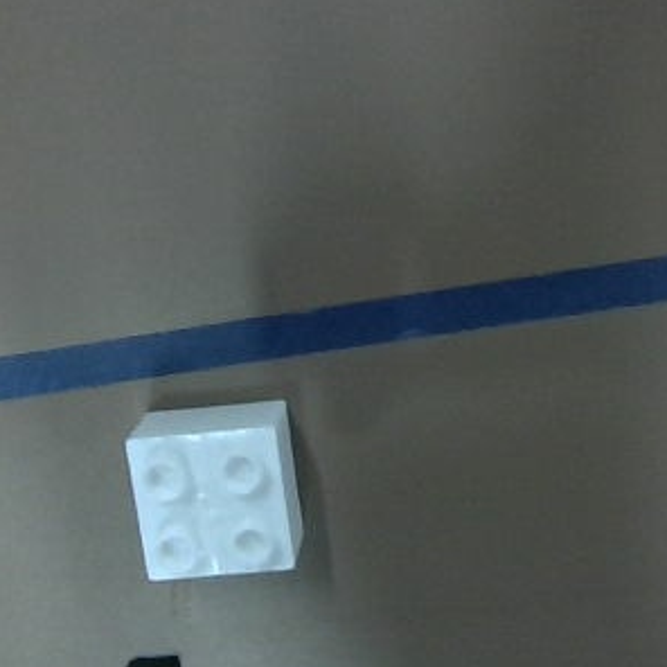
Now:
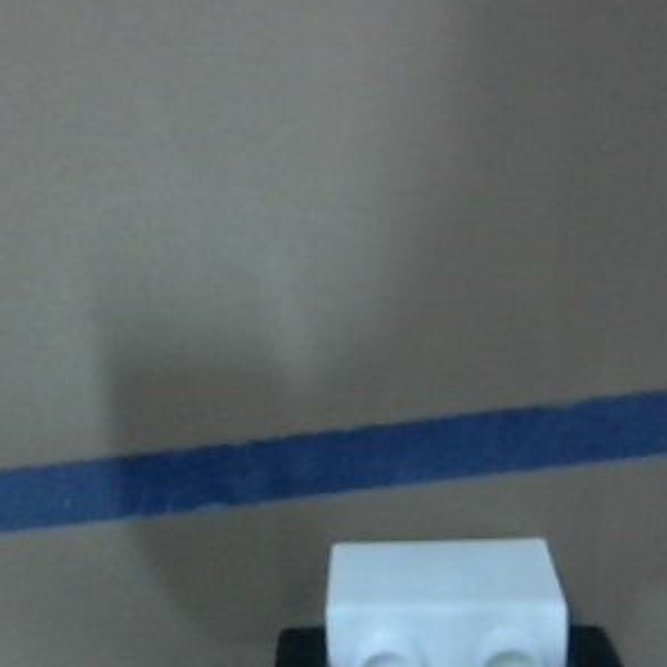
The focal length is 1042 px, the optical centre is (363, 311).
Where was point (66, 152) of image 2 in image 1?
out of view
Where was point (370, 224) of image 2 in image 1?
[169, 195]
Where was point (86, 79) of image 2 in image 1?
out of view
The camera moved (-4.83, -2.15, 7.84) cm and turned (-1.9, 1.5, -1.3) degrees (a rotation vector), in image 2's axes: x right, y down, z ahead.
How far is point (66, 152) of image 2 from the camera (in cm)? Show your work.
Match in image 1: out of view, so can't triangulate
Estimated depth ≈ 14.4 cm
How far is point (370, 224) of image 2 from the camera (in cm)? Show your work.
Match in image 1: (169, 195)
Lens distortion: small
Without the rotation = (169, 195) rotated by (1.9, -1.5, 1.3) degrees = (143, 154)
Parallax in x = 143 - 370 = -227 px
Pixels from centre = 143 - 363 = -220 px
Depth = (focal length · move right - pixels from centre · move ahead) / parallax = (1042 · (-4.83) - (-220) · 7.84) / (-227) = (-5032.86 - (-1724.8)) / (-227) = -3308.06 / (-227) = 14.6 cm
